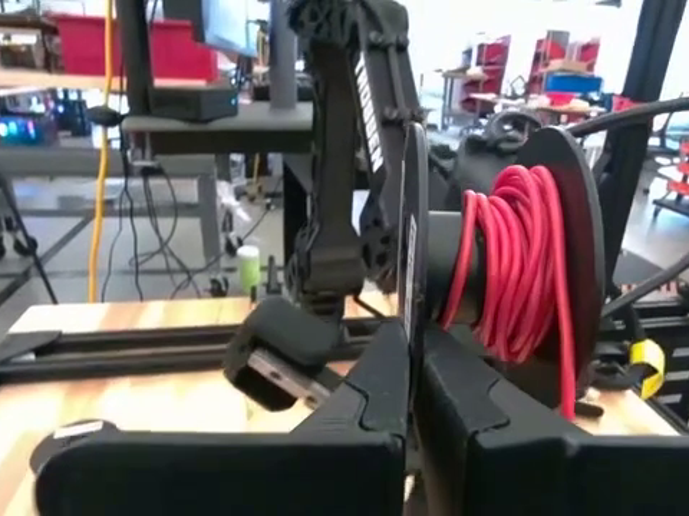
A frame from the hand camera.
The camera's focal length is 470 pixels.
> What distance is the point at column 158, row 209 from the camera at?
2058 millimetres
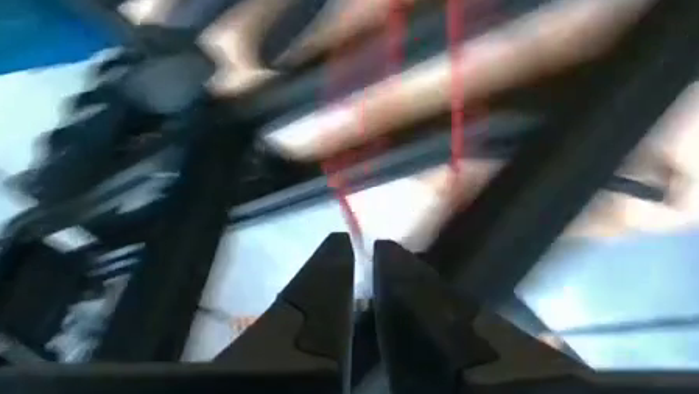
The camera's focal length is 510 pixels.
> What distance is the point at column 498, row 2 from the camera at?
173 millimetres
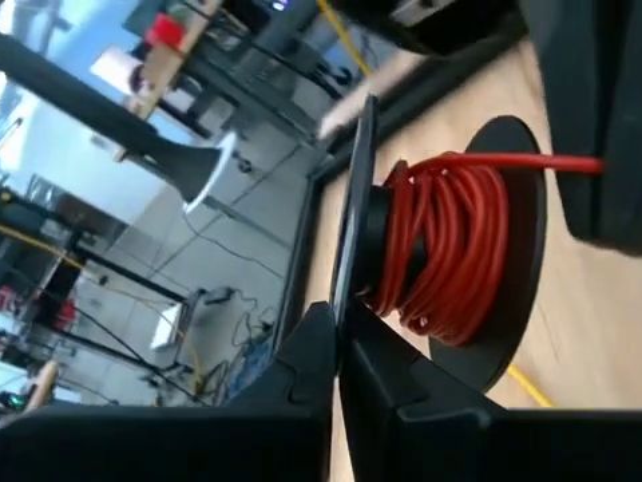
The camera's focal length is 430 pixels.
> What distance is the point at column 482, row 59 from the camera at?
414 millimetres
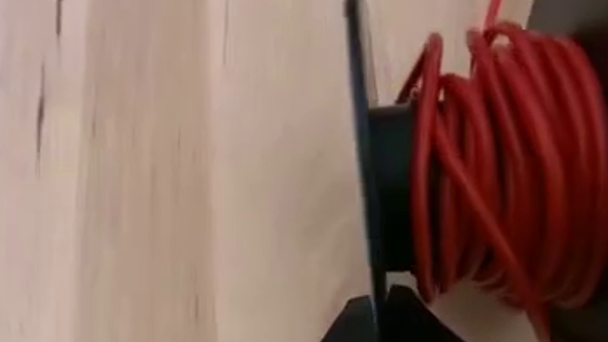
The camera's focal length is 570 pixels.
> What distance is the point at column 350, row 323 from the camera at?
86 millimetres
